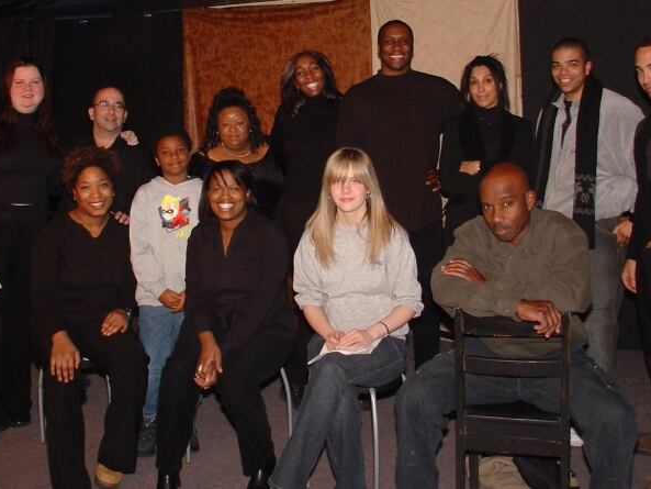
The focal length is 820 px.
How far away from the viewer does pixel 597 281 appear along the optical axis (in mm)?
3927

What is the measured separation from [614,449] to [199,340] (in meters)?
1.69

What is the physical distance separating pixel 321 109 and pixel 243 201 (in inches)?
39.4

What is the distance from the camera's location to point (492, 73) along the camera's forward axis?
4130 millimetres

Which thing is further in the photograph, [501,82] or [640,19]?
[640,19]

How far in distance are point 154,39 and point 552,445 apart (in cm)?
479

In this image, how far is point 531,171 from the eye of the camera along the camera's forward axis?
4107 mm

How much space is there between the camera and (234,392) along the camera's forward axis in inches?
132

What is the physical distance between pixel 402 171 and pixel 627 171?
42.1 inches

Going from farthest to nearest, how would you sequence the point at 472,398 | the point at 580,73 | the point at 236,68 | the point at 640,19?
the point at 236,68, the point at 640,19, the point at 580,73, the point at 472,398

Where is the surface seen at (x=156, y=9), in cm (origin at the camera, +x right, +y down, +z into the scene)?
(-133, -185, 637)

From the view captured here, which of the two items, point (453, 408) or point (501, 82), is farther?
point (501, 82)

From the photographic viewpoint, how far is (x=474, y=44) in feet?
18.6

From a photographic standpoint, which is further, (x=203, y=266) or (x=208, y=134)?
(x=208, y=134)

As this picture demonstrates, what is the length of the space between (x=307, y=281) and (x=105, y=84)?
3.84 m

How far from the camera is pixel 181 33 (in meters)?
6.39

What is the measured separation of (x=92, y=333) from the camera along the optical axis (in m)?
3.61

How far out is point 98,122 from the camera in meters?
4.22

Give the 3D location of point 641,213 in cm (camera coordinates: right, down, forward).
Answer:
(136, -13, 358)

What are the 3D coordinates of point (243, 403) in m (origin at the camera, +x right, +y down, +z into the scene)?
(-0.34, 0.66, 3.36)

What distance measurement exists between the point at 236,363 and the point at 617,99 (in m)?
2.20

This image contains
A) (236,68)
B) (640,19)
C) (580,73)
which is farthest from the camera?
(236,68)

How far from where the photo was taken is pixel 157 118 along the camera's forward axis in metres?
6.54
